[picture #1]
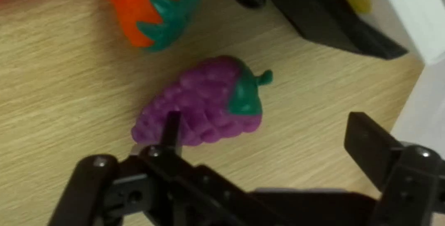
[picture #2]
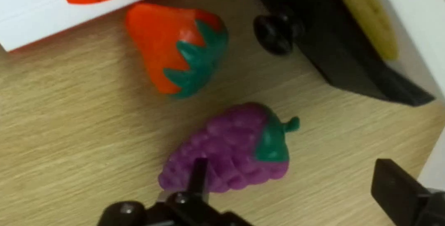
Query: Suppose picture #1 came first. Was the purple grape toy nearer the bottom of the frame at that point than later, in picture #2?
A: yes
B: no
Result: B: no
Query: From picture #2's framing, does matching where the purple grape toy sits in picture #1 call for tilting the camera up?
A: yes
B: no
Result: B: no
